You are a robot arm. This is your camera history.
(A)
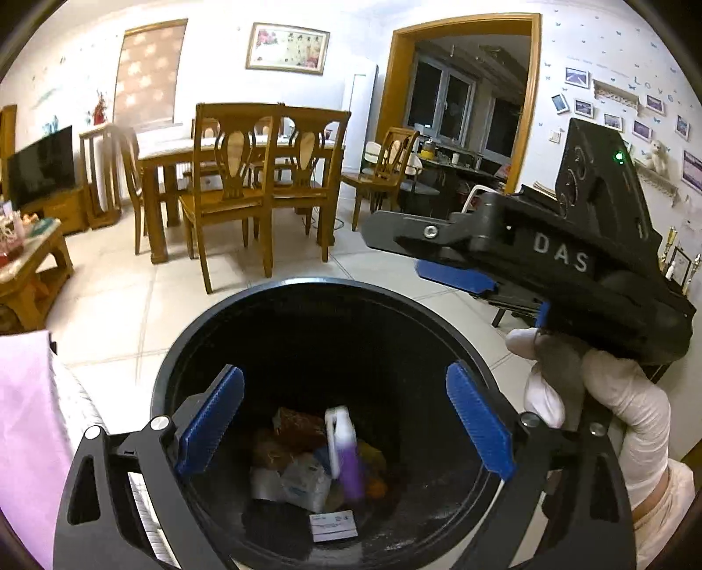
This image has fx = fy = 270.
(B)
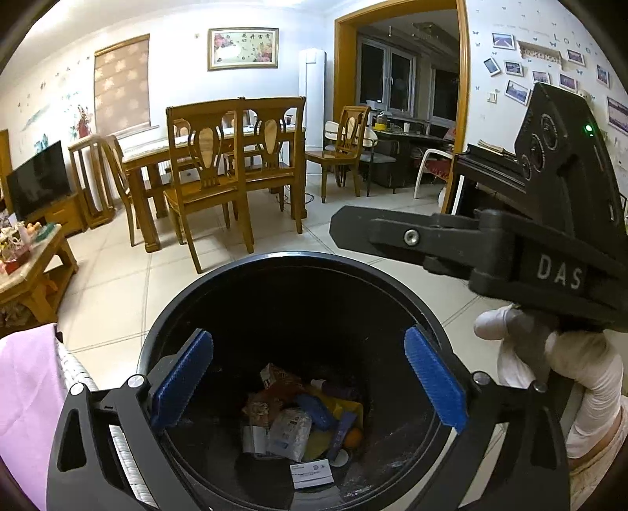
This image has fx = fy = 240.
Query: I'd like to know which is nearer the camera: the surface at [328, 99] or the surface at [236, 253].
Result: The surface at [236, 253] is closer to the camera.
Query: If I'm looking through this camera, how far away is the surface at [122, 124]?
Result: Roughly 2.15m.
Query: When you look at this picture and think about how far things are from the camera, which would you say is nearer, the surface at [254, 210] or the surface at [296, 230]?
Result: The surface at [296, 230], it seems.
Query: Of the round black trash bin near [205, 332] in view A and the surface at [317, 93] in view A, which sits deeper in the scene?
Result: It's the surface at [317, 93] in view A.
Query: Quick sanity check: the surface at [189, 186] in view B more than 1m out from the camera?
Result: yes
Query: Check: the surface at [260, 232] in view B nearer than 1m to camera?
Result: no
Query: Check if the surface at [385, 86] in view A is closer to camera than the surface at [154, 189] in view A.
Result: no
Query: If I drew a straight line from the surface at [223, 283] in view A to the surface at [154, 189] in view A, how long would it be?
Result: It comes to 0.82m.
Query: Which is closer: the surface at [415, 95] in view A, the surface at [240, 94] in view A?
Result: The surface at [240, 94] in view A, it seems.
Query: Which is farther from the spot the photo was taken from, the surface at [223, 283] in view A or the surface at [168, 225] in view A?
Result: I think the surface at [168, 225] in view A.
